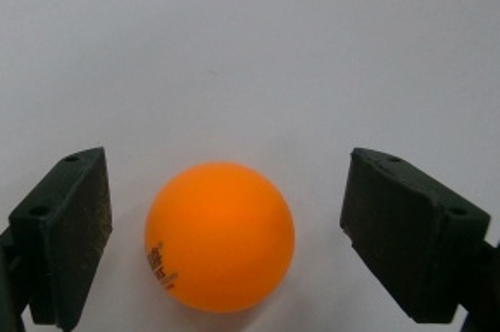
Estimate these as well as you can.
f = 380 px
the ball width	4 centimetres
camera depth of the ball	8 centimetres
